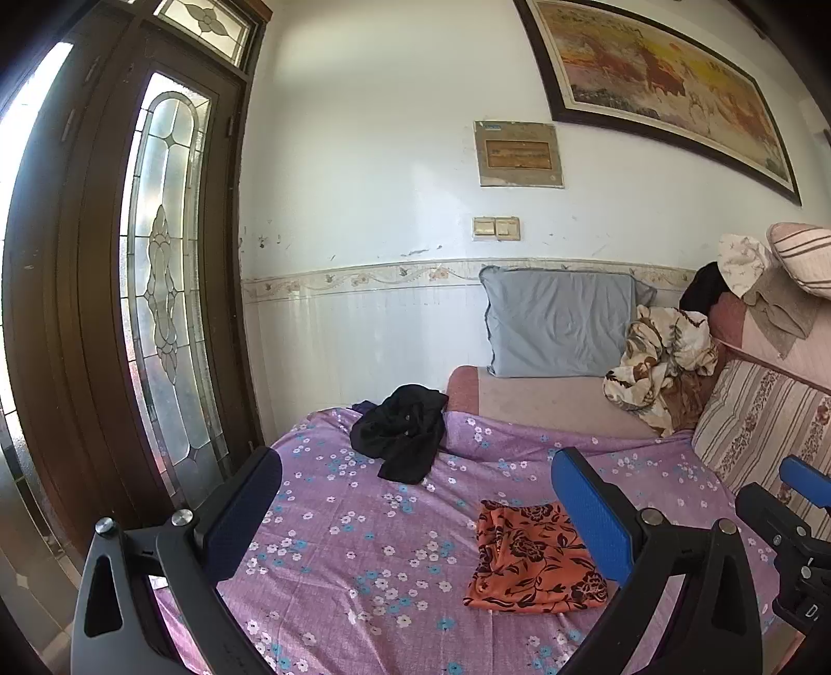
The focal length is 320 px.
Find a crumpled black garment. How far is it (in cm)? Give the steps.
Pixel: (403, 434)
Edge pixels: (359, 418), (440, 444)
Span in pixels = sqrt((440 - 359)**2 + (444 - 418)**2) = 85 px
Physical span ~ 25.9 cm
Distance from the camera = focal length * physical span / span in pixels = 320 * 25.9 / 85 = 97.5 cm
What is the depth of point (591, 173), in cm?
94.6
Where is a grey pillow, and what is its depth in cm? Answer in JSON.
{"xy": [561, 322], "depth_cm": 98.0}
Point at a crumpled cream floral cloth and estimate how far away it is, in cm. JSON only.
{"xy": [660, 364], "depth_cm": 81.8}
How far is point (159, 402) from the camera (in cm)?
77.3
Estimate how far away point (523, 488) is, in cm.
72.3
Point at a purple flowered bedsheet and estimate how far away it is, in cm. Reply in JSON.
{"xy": [364, 530], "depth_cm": 60.1}
